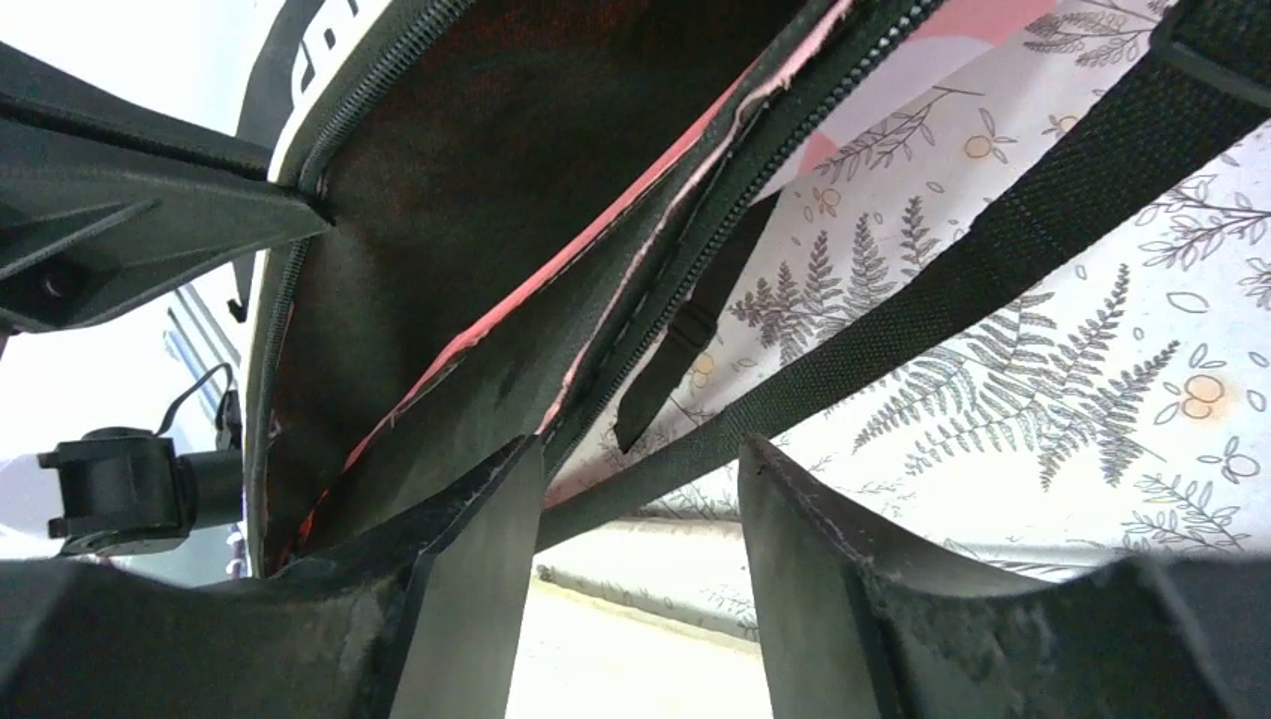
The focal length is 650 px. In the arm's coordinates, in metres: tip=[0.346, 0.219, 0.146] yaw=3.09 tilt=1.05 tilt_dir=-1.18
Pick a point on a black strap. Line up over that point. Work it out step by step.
Black strap: at (690, 330)
Where the gripper would land: (849, 418)
Error right in the image: about -0.072 m
Error up in the image: about 0.039 m
Image right, in the arm's axes = (cos(yaw), sin(yaw)) = (cos(3.09), sin(3.09)) = (-0.999, 0.052)
Image up, in the arm's axes = (-sin(yaw), cos(yaw)) = (-0.052, -0.999)
Move = error right * image right + error up * image up = -0.072 * (-0.999, 0.052) + 0.039 * (-0.052, -0.999) = (0.070, -0.043) m
Target = tip + move = (0.346, 0.219) + (0.070, -0.043) = (0.416, 0.176) m
Distance to move = sqrt(0.070^2 + (-0.043)^2) = 0.082 m
Lined up before the move (within 0.02 m)? 0.082 >= 0.02, so no
